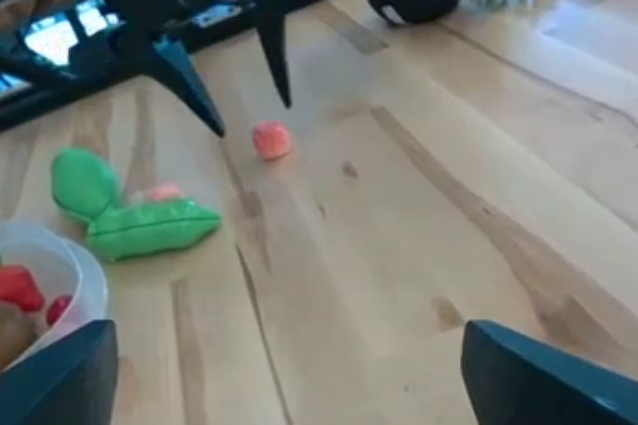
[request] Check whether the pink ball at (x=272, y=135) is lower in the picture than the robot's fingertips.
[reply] No.
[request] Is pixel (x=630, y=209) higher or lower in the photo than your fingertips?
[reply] Higher.
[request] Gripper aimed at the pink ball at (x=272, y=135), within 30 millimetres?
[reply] Yes.
